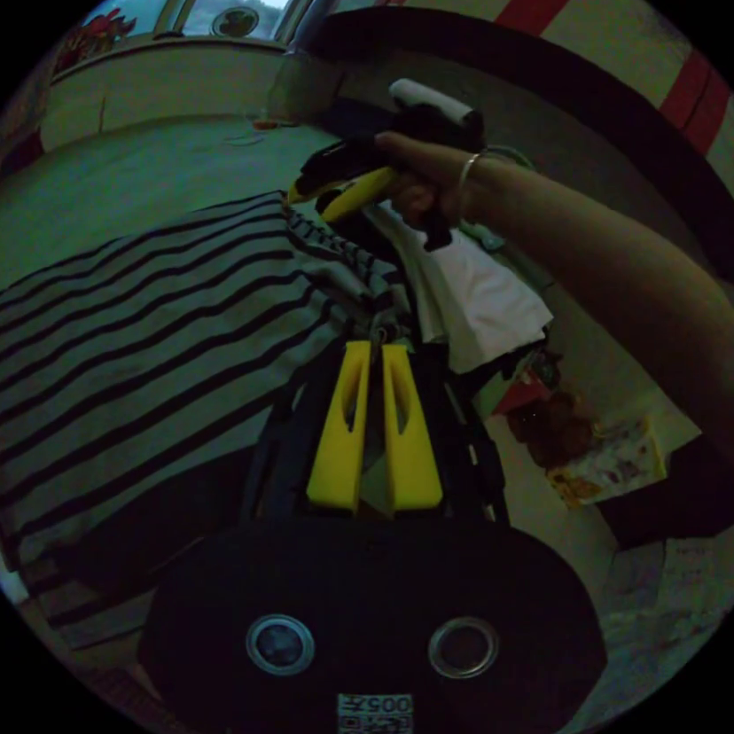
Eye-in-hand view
Q: Now determine: pixel (382, 570) or pixel (351, 234), which is farther from the camera?
A: pixel (351, 234)
Q: please estimate depth for pixel (366, 237)
Give it in millimetres. Leave out the unit.
A: 467
Q: distance from camera to pixel (396, 238) (millimetres)? Leave out the unit.
A: 436
Q: How much is the distance from pixel (382, 570) to pixel (396, 238) (millimetres)? Leave out the unit.
A: 489
Q: What distance separates pixel (366, 237) from pixel (351, 234) (millimetres)? Leave out the unit.
A: 36
